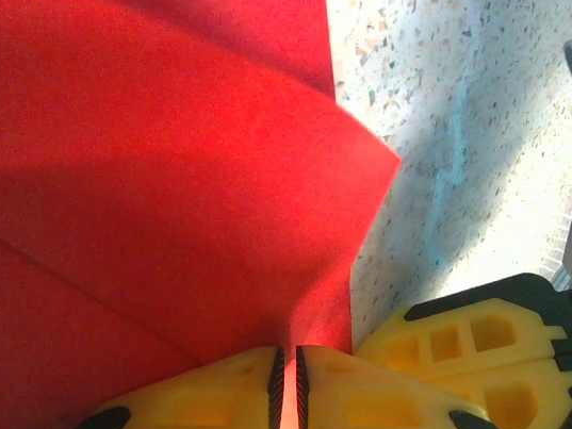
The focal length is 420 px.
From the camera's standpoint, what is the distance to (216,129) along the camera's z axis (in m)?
0.063

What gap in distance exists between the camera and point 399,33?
0.290 feet

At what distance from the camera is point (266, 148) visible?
0.071 metres

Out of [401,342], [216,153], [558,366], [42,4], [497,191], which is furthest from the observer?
[497,191]

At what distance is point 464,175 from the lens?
140mm

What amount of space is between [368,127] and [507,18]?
0.070 metres

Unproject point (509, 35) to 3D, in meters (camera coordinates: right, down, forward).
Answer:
(0.069, -0.055, 0.127)

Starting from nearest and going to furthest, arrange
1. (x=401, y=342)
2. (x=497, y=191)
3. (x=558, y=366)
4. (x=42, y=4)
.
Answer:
(x=42, y=4), (x=558, y=366), (x=401, y=342), (x=497, y=191)

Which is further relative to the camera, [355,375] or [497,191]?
[497,191]

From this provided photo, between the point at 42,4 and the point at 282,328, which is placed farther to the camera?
the point at 282,328

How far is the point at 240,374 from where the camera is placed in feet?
0.243

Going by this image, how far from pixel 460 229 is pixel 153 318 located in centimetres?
12.2

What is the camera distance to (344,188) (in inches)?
3.54

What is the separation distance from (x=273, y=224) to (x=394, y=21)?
5.0cm

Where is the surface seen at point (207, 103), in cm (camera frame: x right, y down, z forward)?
(-1.2, -1.6, 6.0)

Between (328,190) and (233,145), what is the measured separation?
2.7cm

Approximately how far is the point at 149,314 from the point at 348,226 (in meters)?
0.049

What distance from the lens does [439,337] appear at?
0.367 ft

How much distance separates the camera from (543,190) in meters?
0.223

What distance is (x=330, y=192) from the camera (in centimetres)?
8.7

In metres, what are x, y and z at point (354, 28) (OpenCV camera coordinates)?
(0.013, -0.035, 0.078)

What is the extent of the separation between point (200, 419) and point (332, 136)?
0.185 feet

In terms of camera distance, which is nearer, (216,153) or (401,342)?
(216,153)
